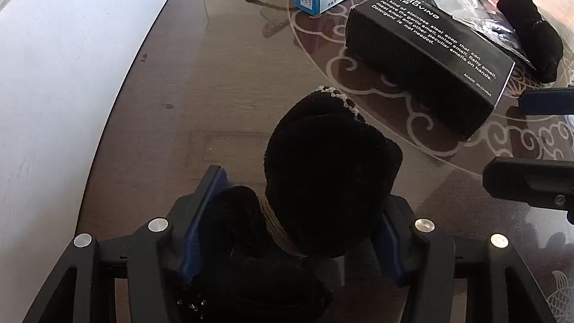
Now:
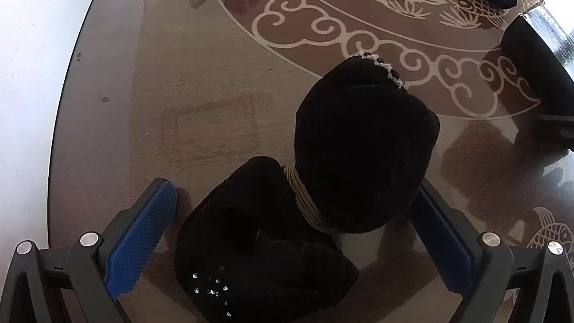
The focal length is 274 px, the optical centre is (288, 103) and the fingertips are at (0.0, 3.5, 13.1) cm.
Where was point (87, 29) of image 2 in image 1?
[155, 33]
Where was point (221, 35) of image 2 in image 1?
[298, 69]
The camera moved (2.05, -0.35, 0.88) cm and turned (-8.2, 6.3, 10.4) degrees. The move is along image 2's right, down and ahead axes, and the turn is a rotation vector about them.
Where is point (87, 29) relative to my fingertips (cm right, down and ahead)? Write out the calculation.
Same point in image 1: (155, 33)
Lens distortion: too large to triangulate
Depth ≈ 17.0 cm
Right of the camera ≈ -16.1 cm
Down from the camera ≈ -6.0 cm
From the fingertips = (right, down, depth) - fingertips = (-16.1, -6.0, 17.0) - (0.0, 3.5, 13.1) = (-16.1, -9.5, 3.9) cm
If I closed now, would that point be between the fingertips? no
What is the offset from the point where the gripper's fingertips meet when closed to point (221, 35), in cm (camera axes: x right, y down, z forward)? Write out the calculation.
Same point in image 1: (298, 69)
Lens distortion: too large to triangulate
Depth ≈ 15.9 cm
Right of the camera ≈ -4.1 cm
Down from the camera ≈ -4.1 cm
From the fingertips = (right, down, depth) - fingertips = (-4.1, -4.1, 15.9) - (0.0, 3.5, 13.1) = (-4.1, -7.6, 2.8) cm
If I closed now, would that point be between the fingertips? no
